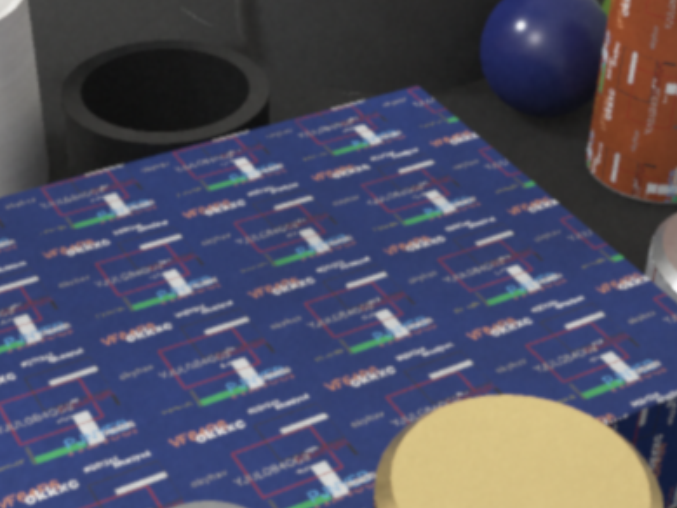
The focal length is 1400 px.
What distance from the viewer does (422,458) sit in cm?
36.0

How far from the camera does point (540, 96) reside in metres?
0.684

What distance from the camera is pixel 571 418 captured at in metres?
0.373

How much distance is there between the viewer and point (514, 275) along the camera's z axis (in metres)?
0.507

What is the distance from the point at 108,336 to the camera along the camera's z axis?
0.474 meters

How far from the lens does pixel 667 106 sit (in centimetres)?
62.0

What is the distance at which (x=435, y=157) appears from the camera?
1.873 ft

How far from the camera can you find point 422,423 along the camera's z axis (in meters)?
0.370

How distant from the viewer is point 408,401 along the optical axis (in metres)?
0.451
